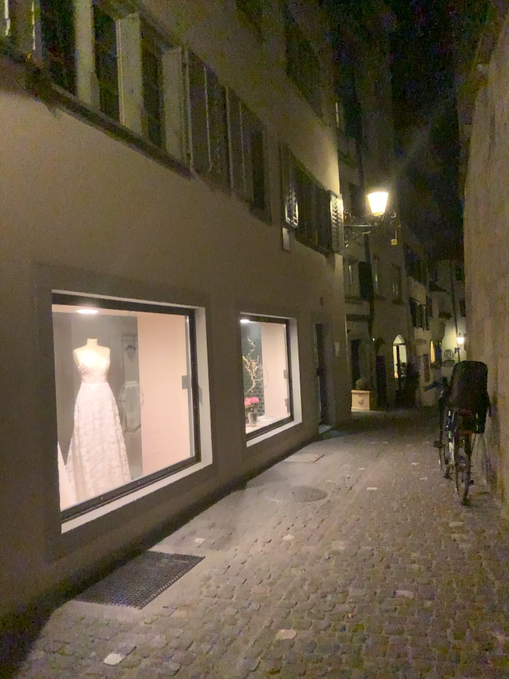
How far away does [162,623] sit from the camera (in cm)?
327

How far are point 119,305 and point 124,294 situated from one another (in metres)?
0.10

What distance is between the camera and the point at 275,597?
11.4ft

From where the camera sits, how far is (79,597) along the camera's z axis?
3.66 m

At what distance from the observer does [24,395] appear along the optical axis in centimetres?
360

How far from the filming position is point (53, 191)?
13.0 feet

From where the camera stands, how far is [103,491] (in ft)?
15.2

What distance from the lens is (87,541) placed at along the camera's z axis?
412 cm

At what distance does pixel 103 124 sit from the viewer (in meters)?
4.61

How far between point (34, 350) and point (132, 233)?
163 centimetres

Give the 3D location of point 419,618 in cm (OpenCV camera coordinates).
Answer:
(90, 156, 307)

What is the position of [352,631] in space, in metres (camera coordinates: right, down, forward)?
(0.53, 1.59, 3.01)

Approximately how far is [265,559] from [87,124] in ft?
11.7

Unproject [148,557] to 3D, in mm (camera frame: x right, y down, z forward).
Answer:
(-799, 1713, 4297)

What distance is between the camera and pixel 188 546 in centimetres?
443

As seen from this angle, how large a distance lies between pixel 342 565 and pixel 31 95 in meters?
3.84

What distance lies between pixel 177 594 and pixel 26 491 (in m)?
1.17

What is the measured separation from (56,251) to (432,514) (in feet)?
12.3
